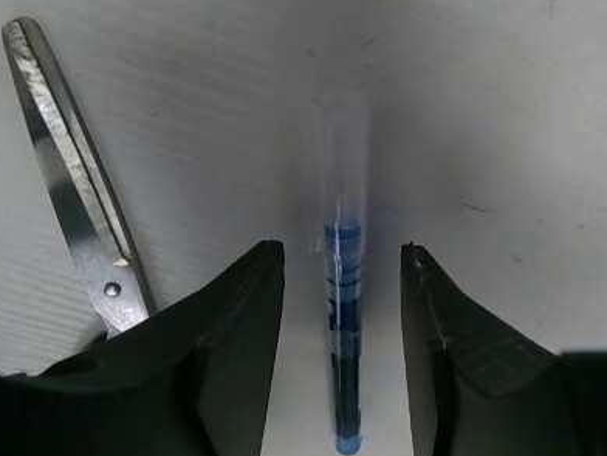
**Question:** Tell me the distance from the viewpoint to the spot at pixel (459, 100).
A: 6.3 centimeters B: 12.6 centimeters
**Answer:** B

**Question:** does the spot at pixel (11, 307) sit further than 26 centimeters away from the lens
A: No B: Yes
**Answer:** A

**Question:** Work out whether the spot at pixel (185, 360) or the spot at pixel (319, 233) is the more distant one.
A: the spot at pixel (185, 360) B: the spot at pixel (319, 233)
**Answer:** B

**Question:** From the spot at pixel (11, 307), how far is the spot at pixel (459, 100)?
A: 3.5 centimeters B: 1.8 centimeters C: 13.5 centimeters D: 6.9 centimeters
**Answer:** C

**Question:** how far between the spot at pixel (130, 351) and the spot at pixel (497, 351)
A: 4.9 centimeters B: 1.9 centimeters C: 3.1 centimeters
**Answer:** A

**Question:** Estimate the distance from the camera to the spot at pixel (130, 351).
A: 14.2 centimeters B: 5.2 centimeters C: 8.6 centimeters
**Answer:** C

